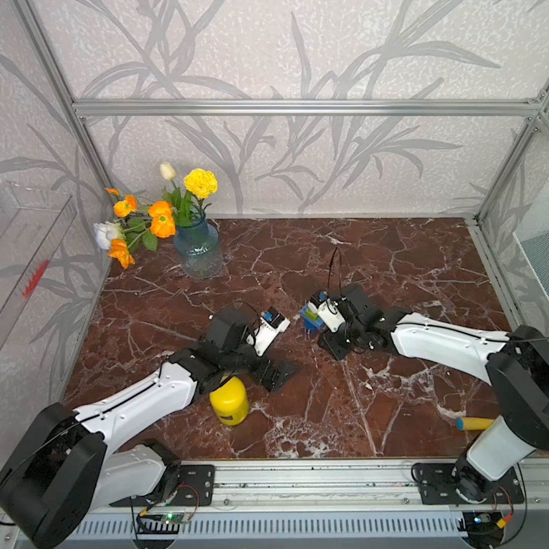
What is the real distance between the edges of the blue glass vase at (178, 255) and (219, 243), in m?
0.111
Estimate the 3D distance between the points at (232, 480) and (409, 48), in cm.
102.7
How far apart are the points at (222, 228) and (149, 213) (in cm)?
49.7
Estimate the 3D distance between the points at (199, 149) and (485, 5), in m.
0.770
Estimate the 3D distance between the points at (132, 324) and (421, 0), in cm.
102.2
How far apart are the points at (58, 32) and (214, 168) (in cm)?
47.9
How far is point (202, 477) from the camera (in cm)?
75.6
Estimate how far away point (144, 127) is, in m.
1.025
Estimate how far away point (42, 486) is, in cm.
42.7
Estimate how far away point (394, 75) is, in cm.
92.4
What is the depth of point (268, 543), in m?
0.702
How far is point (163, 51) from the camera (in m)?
0.878
